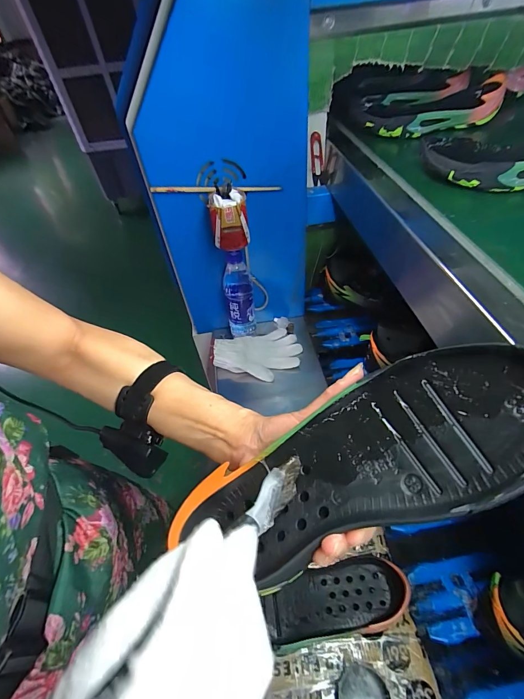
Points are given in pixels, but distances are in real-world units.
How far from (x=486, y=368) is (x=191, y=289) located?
25.81 inches

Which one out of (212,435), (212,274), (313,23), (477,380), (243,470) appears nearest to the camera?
(477,380)

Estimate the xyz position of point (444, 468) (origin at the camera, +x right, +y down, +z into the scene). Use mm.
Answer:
(113, 74, 205)

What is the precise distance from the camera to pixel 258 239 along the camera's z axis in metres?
0.745

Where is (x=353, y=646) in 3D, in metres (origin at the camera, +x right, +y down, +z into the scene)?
(0.118, 0.383, 0.426)

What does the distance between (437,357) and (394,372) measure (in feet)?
0.098

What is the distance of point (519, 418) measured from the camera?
0.191 meters

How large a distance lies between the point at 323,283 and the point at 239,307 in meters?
0.330

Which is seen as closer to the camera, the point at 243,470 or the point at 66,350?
the point at 243,470

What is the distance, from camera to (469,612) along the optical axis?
18.37 inches

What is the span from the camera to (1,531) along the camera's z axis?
0.633ft

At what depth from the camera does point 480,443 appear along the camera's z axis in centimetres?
19.9

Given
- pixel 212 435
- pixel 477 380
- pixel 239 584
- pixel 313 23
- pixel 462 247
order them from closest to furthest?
pixel 239 584
pixel 477 380
pixel 212 435
pixel 462 247
pixel 313 23

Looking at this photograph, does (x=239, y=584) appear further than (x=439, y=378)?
No

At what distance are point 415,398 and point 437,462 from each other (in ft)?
0.145

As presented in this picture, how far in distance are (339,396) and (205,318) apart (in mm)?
619

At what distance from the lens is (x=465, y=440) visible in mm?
205

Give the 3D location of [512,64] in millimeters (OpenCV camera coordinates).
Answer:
(423, -481, 570)

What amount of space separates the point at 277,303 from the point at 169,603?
2.409 feet

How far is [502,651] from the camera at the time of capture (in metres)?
0.553

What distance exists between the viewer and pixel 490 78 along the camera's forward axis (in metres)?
0.578

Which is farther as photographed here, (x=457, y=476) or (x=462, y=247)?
(x=462, y=247)

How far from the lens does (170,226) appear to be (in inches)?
25.57
